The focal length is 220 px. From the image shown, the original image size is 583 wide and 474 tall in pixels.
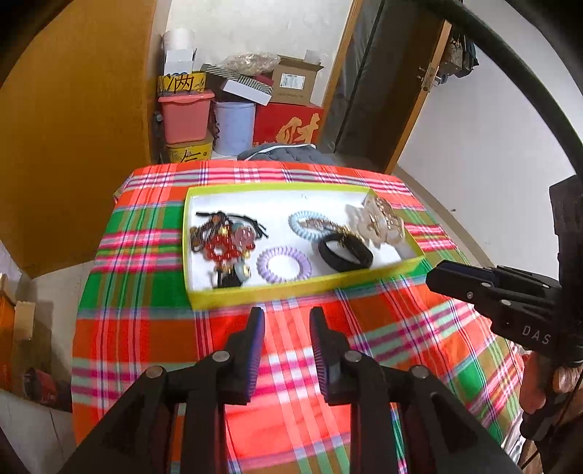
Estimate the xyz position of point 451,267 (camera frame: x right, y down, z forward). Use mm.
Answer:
(131, 10, 147)

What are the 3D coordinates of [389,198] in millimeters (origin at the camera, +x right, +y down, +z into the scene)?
(200, -112, 404)

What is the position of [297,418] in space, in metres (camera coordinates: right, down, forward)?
(0.006, 0.128, 0.142)

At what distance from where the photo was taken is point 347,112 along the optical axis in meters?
1.537

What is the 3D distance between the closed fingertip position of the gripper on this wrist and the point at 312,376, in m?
0.081

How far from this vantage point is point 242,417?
0.135m

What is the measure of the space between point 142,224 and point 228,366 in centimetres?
24.1

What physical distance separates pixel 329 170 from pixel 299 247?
235 millimetres

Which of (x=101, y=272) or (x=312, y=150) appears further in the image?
(x=312, y=150)

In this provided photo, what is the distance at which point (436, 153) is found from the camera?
4.738 feet

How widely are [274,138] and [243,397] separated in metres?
1.195

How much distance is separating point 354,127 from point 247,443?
82.23 inches

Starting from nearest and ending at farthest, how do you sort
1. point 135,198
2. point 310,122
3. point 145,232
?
point 145,232 < point 135,198 < point 310,122

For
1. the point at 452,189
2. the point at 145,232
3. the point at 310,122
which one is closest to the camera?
the point at 145,232

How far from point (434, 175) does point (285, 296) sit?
6.419 feet

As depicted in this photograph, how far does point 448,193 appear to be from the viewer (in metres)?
1.454

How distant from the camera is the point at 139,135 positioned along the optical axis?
465 mm

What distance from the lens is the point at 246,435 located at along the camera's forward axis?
0.125 m

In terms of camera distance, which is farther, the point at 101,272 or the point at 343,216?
the point at 343,216

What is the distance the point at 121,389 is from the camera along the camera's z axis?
0.386ft

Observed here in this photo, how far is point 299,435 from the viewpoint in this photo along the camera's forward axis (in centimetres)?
13.2

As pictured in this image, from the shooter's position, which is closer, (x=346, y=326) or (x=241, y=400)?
(x=241, y=400)

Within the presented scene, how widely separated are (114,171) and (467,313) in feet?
2.956

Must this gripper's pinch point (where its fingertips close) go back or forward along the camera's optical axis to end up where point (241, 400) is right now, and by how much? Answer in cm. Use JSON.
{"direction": "back", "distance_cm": 6.5}

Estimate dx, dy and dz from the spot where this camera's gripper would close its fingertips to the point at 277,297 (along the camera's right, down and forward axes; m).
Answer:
(-0.010, 0.005, 0.074)

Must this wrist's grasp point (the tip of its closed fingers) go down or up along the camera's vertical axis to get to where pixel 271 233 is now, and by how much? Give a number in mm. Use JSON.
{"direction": "up", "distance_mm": 59}

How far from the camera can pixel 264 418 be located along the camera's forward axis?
138 millimetres
